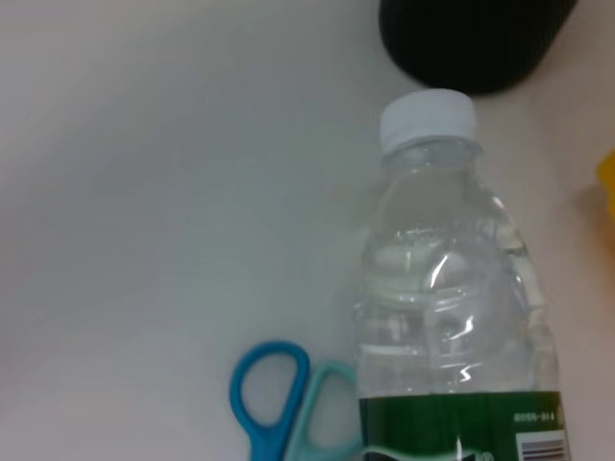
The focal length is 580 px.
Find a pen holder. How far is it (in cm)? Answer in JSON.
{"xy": [471, 39], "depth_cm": 22.8}
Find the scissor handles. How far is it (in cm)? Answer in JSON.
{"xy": [280, 394], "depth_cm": 21.8}
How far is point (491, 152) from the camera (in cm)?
25.5
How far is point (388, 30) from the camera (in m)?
0.259
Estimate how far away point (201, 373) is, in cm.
22.1
